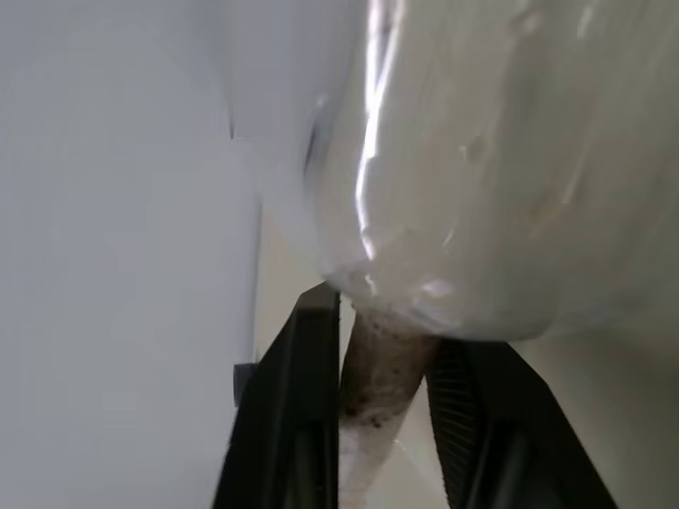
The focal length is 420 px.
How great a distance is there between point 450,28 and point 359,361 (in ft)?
0.180

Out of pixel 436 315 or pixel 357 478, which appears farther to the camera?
pixel 357 478

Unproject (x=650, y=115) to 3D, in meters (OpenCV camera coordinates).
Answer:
(0.055, -0.025, 0.072)

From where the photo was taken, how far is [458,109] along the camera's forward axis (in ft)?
0.211

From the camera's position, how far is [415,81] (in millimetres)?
66

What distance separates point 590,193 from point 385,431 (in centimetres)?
5.8

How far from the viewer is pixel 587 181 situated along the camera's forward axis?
0.072m

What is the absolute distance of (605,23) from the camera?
0.209ft

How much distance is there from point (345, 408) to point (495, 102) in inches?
2.30

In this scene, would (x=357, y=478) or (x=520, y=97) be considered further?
(x=357, y=478)

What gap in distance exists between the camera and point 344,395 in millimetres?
77

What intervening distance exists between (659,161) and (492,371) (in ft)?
0.158

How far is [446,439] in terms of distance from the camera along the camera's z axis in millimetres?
74

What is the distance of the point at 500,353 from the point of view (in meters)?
0.070

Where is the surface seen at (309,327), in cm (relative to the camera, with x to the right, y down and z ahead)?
(-0.4, 1.1, 6.9)

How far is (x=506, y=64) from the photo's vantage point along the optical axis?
62mm

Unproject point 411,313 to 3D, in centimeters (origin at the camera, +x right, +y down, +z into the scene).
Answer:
(1.2, 0.9, 6.9)

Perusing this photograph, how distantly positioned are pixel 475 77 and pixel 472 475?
0.061 m

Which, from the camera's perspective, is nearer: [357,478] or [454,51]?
[454,51]

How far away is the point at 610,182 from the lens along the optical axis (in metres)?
0.074
